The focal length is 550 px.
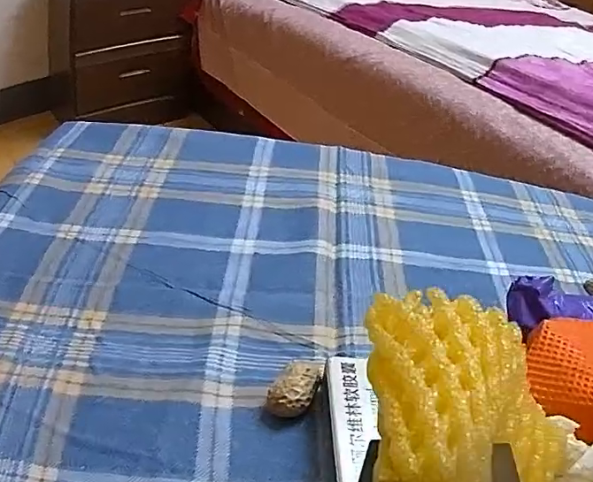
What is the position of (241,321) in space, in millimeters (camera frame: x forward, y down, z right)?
(256, 37, -27)

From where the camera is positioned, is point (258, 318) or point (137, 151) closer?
point (258, 318)

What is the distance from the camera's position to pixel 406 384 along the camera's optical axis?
0.10 meters

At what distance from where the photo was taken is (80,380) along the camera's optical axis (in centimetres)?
21.9

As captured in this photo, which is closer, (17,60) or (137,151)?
(137,151)

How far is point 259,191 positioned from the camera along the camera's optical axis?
35.5cm

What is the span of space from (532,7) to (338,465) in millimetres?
2149

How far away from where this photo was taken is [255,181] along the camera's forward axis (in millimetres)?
362

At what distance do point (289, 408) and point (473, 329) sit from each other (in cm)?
10.7

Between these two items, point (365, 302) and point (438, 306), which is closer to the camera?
point (438, 306)

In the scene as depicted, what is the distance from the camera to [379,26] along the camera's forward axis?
3.851 ft

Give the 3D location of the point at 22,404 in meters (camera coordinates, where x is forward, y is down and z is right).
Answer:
(0.204, 0.062, -0.121)

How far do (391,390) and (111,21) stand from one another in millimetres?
1608

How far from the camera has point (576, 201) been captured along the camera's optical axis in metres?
0.41

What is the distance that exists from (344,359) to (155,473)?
8.8 centimetres

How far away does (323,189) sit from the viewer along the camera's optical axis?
363mm

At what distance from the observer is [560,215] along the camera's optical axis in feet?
1.26
